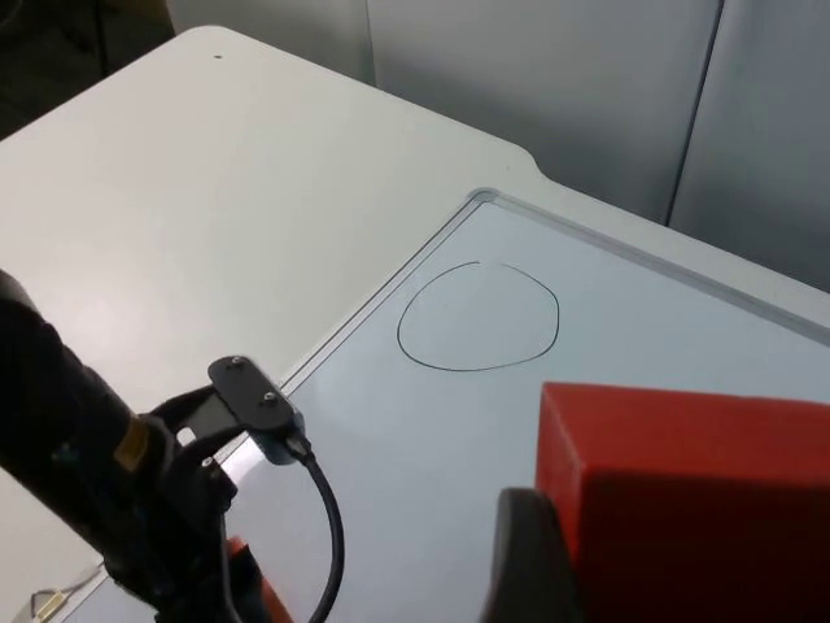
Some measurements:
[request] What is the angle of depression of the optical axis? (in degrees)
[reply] About 47°
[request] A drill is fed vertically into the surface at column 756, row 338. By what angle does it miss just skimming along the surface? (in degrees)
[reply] About 89°
